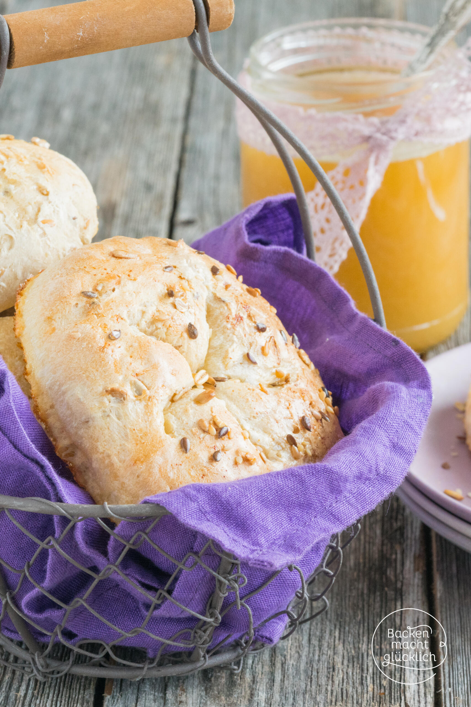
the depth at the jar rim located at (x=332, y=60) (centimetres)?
About 43.1 cm.
